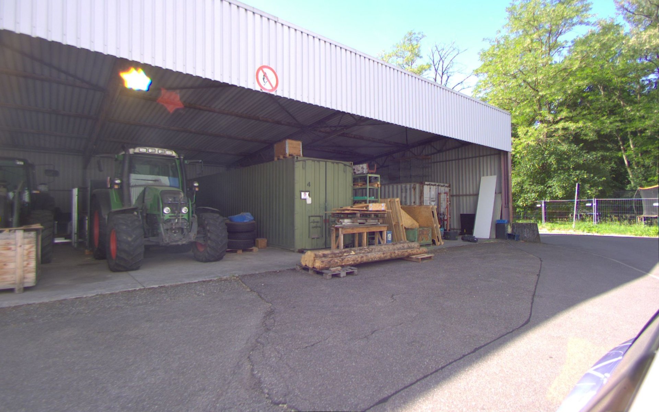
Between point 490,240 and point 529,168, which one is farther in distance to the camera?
point 529,168

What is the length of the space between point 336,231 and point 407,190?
809 cm

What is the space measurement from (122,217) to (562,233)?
20109mm

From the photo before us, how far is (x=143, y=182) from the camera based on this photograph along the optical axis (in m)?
9.03

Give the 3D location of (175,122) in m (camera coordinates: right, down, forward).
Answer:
(-6.25, -3.18, 14.19)

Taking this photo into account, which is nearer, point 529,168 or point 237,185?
point 237,185

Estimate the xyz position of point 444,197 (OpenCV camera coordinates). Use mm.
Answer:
(5954, -209, 16984)

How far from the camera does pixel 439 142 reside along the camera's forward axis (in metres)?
18.6

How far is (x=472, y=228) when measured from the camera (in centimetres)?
1737

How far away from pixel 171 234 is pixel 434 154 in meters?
14.9

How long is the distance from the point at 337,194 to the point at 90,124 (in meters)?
10.5

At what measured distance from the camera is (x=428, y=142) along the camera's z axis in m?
19.0

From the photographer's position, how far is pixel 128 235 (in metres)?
7.16

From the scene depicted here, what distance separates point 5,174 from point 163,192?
4.99 metres

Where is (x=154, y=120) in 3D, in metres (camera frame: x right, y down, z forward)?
(-6.89, -3.19, 13.80)

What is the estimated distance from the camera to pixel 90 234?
10068 mm

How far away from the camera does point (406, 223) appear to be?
12.1 m

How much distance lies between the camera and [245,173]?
1299cm

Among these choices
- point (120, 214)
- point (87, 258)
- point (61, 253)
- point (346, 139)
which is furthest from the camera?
point (346, 139)

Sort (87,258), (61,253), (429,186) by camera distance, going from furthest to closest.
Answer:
(429,186) → (61,253) → (87,258)

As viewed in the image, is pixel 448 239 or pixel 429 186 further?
pixel 429 186

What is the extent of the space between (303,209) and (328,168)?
1.63 m

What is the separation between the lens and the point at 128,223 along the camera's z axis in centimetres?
724
